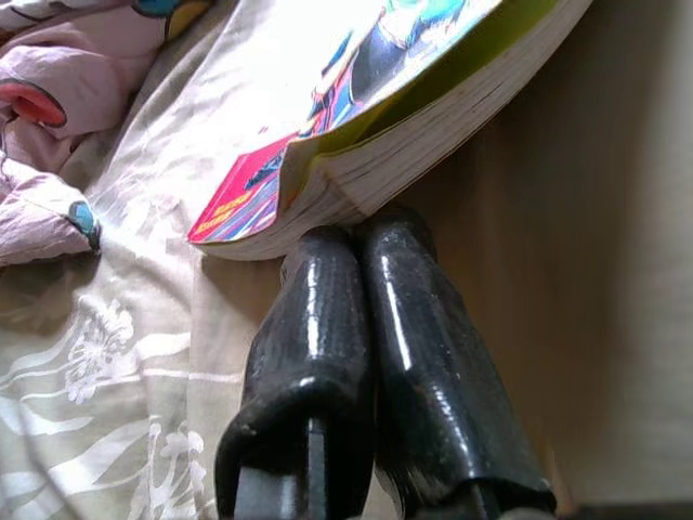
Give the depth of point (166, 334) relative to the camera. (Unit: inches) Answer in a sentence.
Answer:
In this image, the depth of point (166, 334) is roughly 7.7 inches.
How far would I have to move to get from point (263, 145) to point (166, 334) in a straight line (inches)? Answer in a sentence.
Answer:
The direct distance between point (263, 145) and point (166, 334) works out to 4.1 inches.
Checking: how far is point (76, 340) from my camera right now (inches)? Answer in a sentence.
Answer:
From where the picture was taken, point (76, 340) is about 9.6 inches away.
